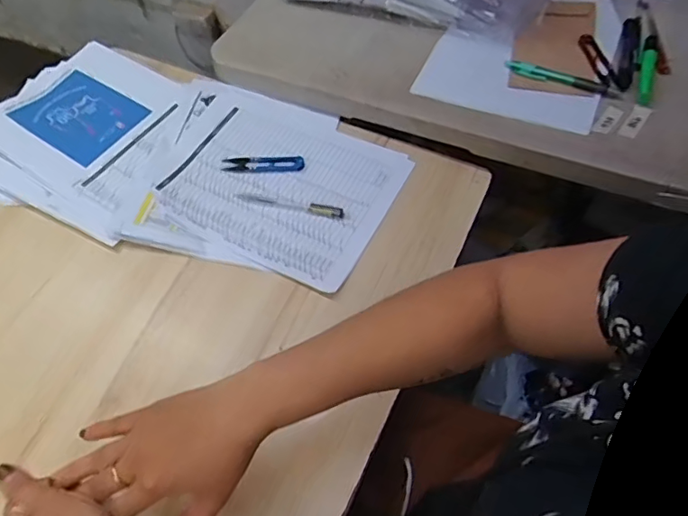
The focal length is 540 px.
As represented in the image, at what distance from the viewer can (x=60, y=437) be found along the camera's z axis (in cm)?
50.1

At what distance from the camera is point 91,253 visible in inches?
24.13

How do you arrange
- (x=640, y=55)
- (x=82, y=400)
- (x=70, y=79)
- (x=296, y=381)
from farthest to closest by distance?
(x=70, y=79) → (x=640, y=55) → (x=82, y=400) → (x=296, y=381)

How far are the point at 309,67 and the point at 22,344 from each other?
46.3 centimetres

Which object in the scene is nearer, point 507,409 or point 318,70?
point 318,70

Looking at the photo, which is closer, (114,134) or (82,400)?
(82,400)

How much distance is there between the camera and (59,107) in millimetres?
731

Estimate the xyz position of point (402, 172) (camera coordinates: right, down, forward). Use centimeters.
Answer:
(7.3, -10.6, 67.4)

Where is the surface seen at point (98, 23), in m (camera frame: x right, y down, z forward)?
(-0.823, -0.785, 1.815)

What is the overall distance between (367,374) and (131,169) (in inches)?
17.08

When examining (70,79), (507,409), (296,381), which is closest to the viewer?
(296,381)

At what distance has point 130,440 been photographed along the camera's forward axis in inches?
15.46

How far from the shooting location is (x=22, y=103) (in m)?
0.736

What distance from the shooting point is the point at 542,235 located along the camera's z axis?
0.955 m

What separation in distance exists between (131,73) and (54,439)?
50.8 centimetres

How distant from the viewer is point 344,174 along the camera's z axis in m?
0.666

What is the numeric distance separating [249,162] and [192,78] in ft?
0.606

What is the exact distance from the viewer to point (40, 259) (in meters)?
0.618

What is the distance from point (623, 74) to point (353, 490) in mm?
572

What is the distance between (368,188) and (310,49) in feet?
0.669

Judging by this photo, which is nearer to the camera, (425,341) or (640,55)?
(425,341)

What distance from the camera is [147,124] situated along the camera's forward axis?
722 millimetres

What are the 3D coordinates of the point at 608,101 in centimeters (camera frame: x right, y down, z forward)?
(31.7, -18.7, 64.8)
